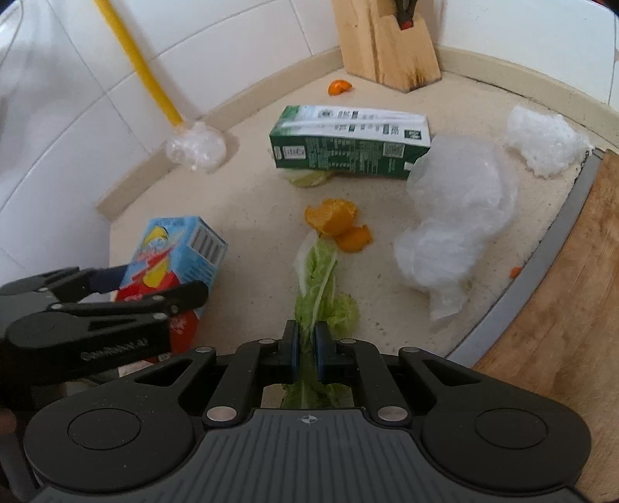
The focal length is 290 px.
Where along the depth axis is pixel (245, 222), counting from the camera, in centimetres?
~26.3 centimetres.
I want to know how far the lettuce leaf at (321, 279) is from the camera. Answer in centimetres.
~16.5 centimetres.
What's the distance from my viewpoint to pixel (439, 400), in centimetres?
~5.9 centimetres.
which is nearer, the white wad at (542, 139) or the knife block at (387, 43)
The white wad.
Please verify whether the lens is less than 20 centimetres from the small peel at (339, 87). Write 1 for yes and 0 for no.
0
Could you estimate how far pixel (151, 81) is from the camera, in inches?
~11.9 inches.
